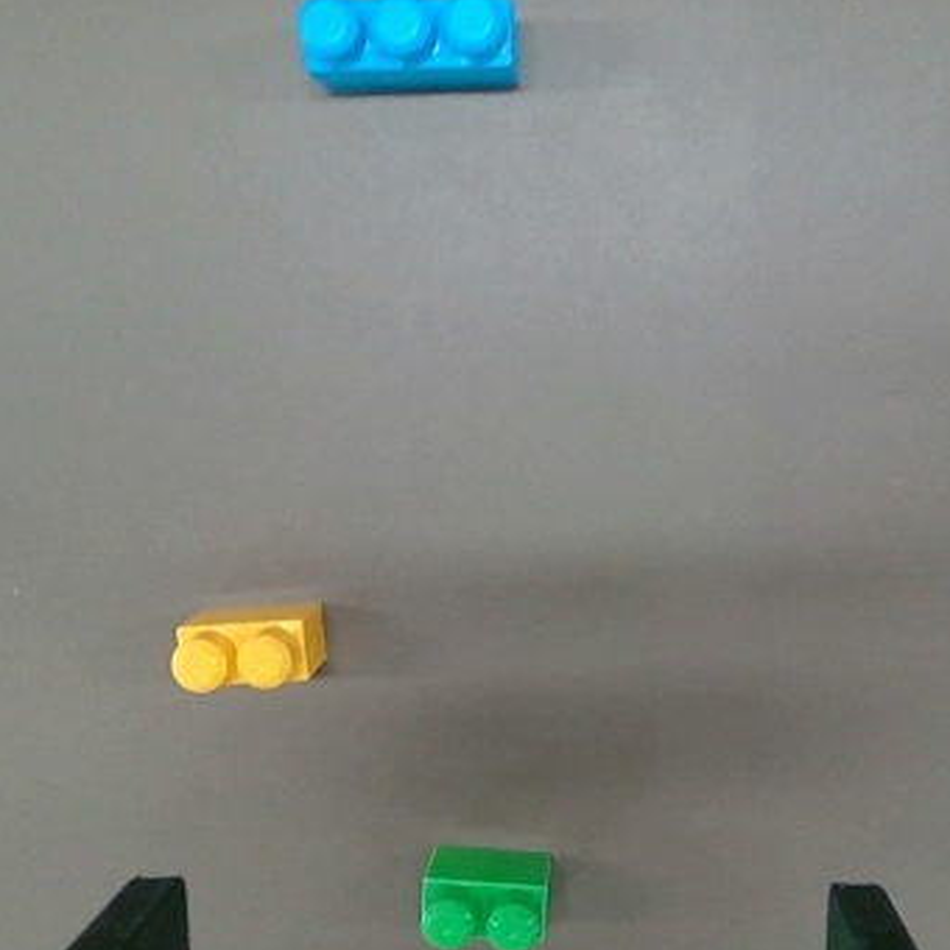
Which way the green brick at pixel (481, 892) moves to reach the small orange-yellow plastic block at pixel (233, 646), left or right in the image: left.
In this shot, the vertical image direction of the small orange-yellow plastic block at pixel (233, 646) with respect to the green brick at pixel (481, 892) is up.
